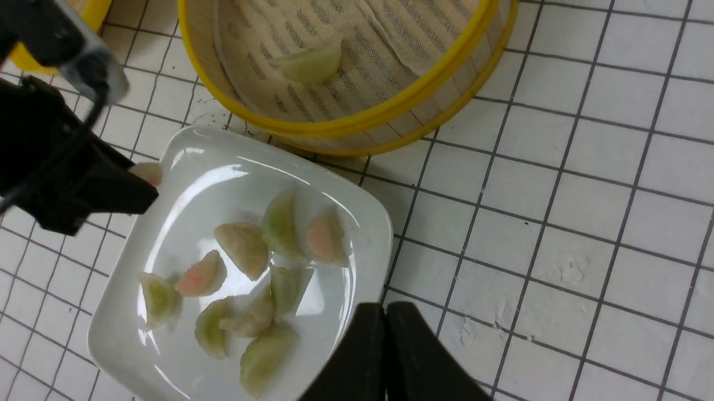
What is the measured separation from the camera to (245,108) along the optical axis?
377 mm

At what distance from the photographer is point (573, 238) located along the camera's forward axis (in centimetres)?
34.7

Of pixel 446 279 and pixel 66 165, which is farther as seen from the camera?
pixel 446 279

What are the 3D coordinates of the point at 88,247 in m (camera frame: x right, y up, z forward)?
(-0.281, -0.038, 0.511)

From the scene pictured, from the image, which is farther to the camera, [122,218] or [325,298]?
[122,218]

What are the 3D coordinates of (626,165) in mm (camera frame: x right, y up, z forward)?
(174, 30, 343)

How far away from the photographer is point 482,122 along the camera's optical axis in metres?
0.38

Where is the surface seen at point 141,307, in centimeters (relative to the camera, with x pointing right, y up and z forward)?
(-20.7, -8.9, 46.5)

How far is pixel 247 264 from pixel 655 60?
13.35 inches

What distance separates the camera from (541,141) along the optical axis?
36.5cm

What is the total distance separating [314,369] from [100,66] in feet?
0.84

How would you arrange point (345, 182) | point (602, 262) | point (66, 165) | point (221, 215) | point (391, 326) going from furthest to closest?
point (221, 215)
point (345, 182)
point (602, 262)
point (66, 165)
point (391, 326)

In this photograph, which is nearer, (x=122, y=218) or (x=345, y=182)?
(x=345, y=182)

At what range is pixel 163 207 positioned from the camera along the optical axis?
0.47 meters

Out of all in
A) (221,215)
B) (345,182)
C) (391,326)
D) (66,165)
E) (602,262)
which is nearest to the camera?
(391,326)

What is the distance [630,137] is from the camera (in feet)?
1.13

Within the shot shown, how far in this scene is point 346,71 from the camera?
1.316 ft

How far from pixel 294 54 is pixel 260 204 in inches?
5.03

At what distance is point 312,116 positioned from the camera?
0.41 meters

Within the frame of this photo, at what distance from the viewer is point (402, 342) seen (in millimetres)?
94

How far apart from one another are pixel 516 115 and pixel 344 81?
0.443 ft

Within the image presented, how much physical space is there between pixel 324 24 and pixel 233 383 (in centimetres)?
30.5

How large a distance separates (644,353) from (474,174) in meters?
0.16
